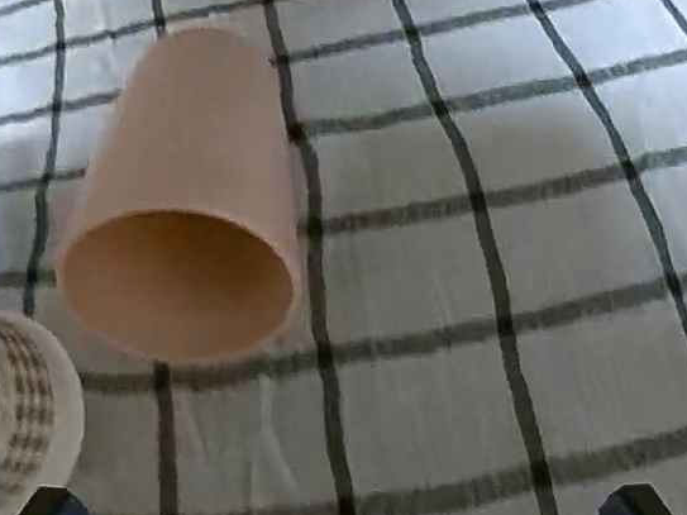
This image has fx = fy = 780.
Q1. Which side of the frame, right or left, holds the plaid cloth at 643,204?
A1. Right

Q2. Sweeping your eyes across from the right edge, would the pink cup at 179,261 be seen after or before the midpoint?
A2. After

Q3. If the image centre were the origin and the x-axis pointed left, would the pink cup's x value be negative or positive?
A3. Positive

